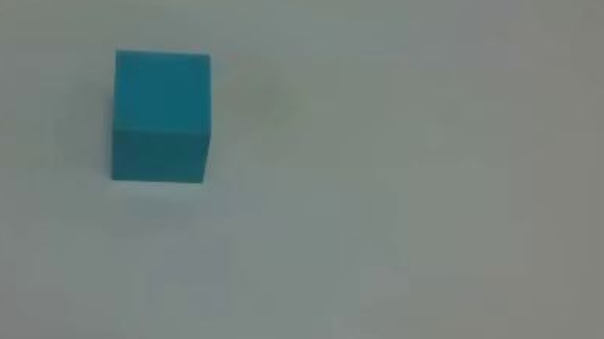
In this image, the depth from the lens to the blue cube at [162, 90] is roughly 37.1 centimeters.
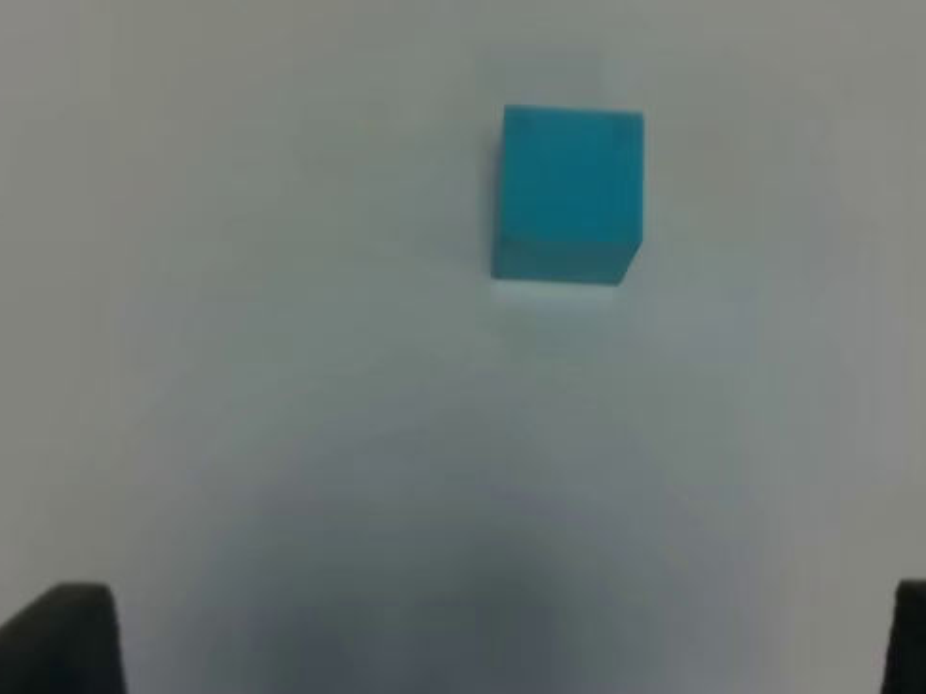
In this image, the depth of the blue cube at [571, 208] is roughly 31.2 centimeters.
